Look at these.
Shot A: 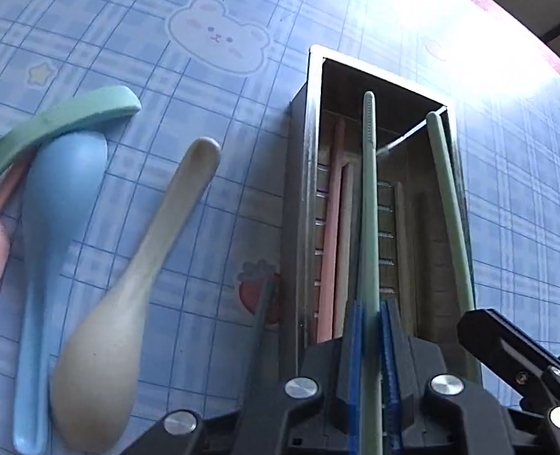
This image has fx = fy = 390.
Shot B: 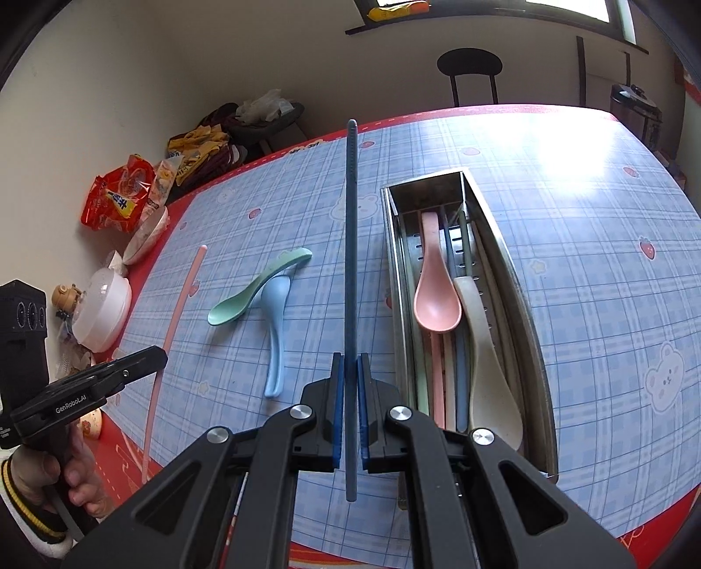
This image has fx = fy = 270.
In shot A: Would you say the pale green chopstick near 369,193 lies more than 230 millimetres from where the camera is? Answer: no
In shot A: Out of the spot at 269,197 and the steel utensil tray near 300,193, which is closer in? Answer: the steel utensil tray near 300,193
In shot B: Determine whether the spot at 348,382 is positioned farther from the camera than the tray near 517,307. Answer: no
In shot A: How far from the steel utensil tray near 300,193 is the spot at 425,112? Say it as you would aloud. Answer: one hundred twelve millimetres
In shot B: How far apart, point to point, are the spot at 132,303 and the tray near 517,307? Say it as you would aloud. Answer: six hundred eighty-four millimetres
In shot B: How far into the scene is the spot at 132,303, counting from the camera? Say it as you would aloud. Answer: four hundred sixty-nine millimetres
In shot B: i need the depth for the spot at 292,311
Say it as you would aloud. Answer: two hundred seventy-eight millimetres
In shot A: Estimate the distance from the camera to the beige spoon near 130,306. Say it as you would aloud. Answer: one hundred fifty millimetres
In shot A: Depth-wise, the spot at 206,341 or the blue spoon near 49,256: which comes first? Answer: the blue spoon near 49,256
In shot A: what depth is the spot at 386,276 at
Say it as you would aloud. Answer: two hundred nine millimetres
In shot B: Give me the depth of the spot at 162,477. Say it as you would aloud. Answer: forty-four millimetres
